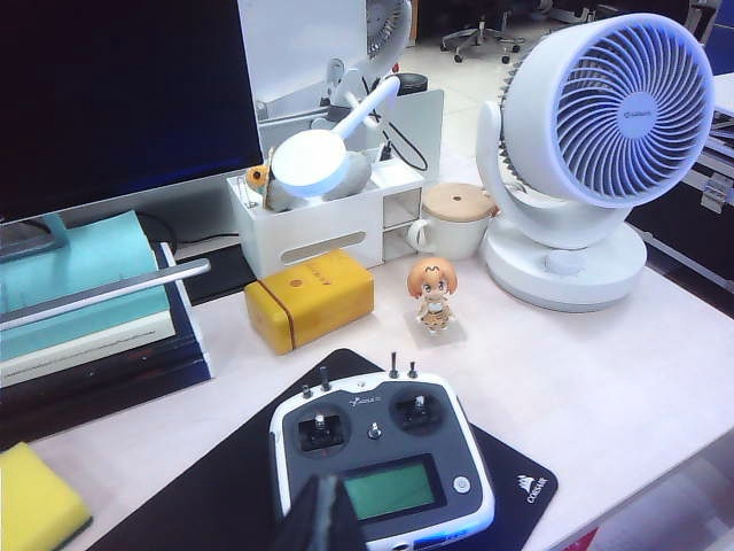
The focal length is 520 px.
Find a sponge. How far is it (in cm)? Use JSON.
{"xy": [41, 511], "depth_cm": 42.1}
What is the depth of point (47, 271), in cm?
56.8
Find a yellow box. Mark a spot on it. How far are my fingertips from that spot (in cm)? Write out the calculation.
Where the fingertips would meet: at (325, 485), depth ≈ 9.5 cm
Yellow box: at (314, 297), depth ≈ 59.4 cm
Forward = object depth − fingertip depth = 59.4 − 9.5 = 49.9 cm
Right of the fingertips ≈ -6.2 cm
Down from the fingertips ≈ -1.4 cm
Straight-line distance = √(forward² + right² + down²) = √(49.9² + (-6.2)² + (-1.4)²) = 50.3 cm
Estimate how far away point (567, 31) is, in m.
0.545
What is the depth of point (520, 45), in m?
4.519
